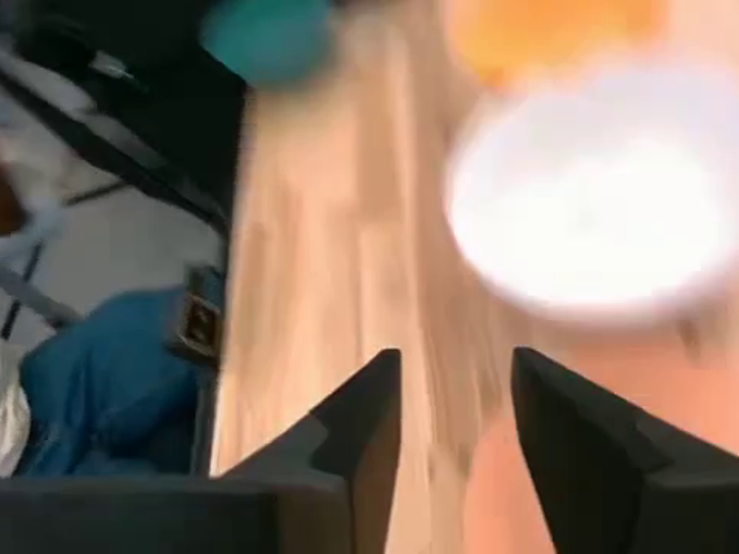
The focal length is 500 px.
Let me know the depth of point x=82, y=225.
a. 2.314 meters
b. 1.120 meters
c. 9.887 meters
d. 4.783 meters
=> a. 2.314 meters
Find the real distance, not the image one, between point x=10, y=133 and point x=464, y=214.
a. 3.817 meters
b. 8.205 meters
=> a. 3.817 meters
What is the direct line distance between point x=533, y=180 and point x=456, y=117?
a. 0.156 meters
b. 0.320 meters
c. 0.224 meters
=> a. 0.156 meters
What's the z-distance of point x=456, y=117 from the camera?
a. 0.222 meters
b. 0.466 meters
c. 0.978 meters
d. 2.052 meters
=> b. 0.466 meters
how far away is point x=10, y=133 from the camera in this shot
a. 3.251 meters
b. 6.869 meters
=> a. 3.251 meters
